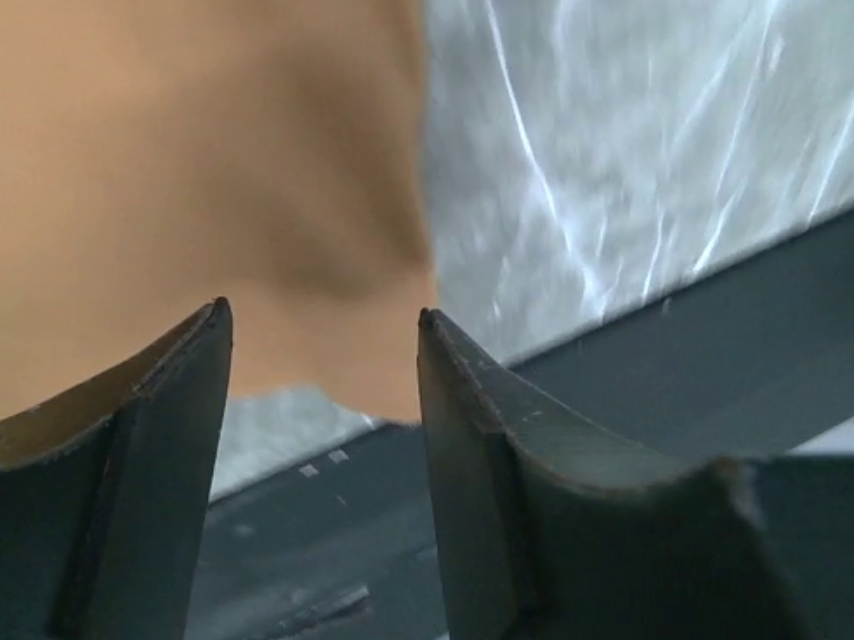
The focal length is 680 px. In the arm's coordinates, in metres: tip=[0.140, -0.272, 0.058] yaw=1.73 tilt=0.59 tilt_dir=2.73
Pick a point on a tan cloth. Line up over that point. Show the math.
Tan cloth: at (92, 80)
Going straight down, the gripper lands at: (272, 240)
Error right in the picture: about -0.041 m
Error up in the picture: about 0.046 m
Picture right, in the arm's axes = (cos(yaw), sin(yaw)) = (cos(1.73), sin(1.73)) = (-0.159, 0.987)
Picture up, in the arm's axes = (-sin(yaw), cos(yaw)) = (-0.987, -0.159)
Move = error right * picture right + error up * picture up = -0.041 * (-0.159, 0.987) + 0.046 * (-0.987, -0.159) = (-0.039, -0.048) m
Goal = tip + move = (0.140, -0.272) + (-0.039, -0.048) = (0.101, -0.320) m
Distance to move = sqrt((-0.039)^2 + (-0.048)^2) = 0.062 m
Already lined up (within 0.02 m)? 0.062 >= 0.02, so no
